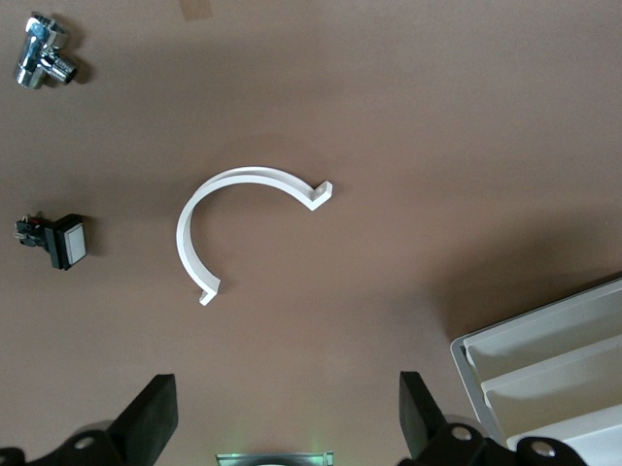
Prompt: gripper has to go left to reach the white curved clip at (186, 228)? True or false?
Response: True.

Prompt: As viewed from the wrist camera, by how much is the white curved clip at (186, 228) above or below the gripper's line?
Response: Up by 52 mm.

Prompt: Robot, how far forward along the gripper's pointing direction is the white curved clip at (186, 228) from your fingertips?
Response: 226 mm.

